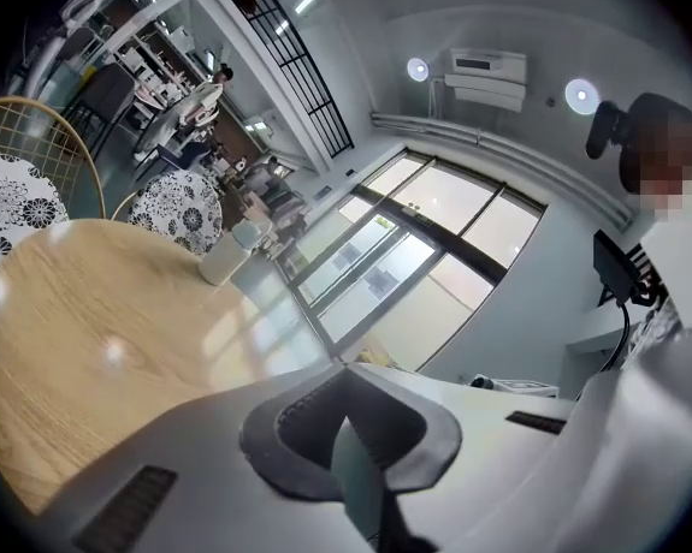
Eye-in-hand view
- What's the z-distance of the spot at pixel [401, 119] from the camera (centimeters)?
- Around 347.1 cm.
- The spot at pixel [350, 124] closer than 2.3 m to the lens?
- Nope.
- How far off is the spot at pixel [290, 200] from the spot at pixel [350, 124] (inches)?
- Around 105.9 in.
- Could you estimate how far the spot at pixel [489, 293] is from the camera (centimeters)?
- Estimated at 212.6 cm.
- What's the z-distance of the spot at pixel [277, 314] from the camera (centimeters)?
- The spot at pixel [277, 314] sits about 287.5 cm away.
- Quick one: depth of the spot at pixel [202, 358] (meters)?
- Maybe 0.231 m.
